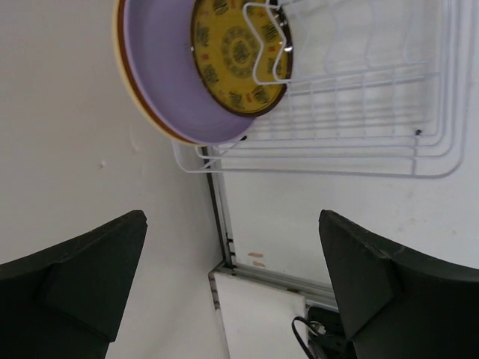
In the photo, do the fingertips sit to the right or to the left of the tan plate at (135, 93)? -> right
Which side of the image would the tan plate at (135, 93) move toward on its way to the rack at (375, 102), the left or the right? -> right
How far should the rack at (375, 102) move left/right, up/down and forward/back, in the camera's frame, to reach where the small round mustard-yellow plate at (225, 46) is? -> 17.5 cm to the left; 5.4 cm up; 2.5 cm back
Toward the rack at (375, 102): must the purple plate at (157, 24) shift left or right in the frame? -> right
